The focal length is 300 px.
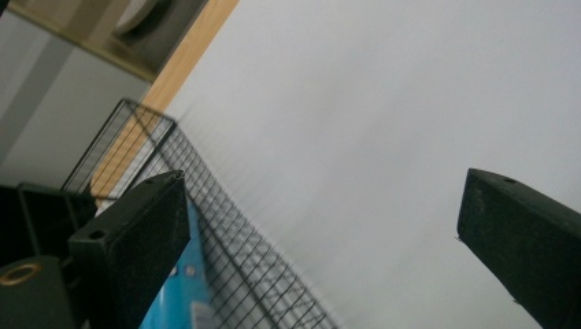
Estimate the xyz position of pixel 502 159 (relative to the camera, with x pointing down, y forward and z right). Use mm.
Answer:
(-3, 211, 153)

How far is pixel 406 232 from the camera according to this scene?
23.1 centimetres

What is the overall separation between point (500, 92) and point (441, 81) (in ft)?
0.140

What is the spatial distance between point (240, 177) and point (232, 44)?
0.594ft

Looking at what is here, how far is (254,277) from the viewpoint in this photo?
0.937ft

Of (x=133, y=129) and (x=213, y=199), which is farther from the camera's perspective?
(x=133, y=129)

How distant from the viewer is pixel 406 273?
8.83 inches

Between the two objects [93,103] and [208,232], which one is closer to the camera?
[208,232]

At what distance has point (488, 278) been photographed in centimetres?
19.9

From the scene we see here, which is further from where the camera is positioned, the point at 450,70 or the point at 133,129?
the point at 133,129

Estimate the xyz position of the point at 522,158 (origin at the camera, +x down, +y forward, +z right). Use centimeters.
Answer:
(-0.4, 20.5, 16.3)

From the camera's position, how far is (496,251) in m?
0.080

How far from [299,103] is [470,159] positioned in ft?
0.542

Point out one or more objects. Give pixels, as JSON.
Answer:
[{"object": "mesh wall", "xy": [226, 232]}]

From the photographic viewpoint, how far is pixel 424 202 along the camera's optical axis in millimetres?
230

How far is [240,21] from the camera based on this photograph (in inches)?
15.24

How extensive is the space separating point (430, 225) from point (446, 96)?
0.105 m

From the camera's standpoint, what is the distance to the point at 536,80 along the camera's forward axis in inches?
8.34
